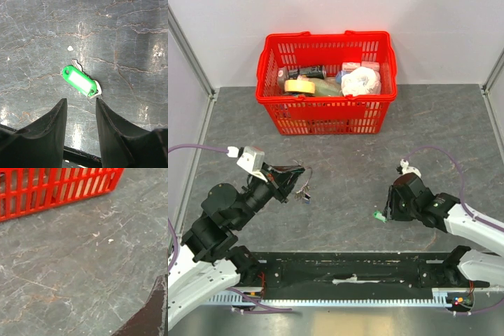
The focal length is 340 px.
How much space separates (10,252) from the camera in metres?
0.522

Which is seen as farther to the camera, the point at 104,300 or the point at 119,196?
the point at 119,196

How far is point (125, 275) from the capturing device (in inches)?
20.34

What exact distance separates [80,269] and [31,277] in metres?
0.066

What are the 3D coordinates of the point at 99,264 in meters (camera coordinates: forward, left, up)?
(0.524, -0.025, -0.019)

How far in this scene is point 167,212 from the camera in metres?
0.612

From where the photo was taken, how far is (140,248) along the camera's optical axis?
553 millimetres

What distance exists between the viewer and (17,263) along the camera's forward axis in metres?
0.511

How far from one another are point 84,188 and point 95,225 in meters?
0.063

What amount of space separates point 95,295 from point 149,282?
0.279 ft

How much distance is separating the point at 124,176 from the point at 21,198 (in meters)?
0.222

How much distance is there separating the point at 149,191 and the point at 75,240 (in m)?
0.189

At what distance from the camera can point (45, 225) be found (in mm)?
560

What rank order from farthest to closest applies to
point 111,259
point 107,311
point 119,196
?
point 119,196 > point 111,259 > point 107,311

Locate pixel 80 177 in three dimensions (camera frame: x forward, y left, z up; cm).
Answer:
(53.7, 0.5, 11.3)

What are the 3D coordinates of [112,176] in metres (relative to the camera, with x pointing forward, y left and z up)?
(0.578, -0.047, 0.126)

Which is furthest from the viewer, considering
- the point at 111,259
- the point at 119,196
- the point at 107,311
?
the point at 119,196

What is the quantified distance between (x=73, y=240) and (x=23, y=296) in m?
0.116

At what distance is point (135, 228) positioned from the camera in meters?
0.579

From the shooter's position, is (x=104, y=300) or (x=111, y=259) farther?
(x=111, y=259)

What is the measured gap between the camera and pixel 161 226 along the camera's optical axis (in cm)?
58.8

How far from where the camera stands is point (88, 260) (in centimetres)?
52.8

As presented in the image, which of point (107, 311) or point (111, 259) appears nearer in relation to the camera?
point (107, 311)
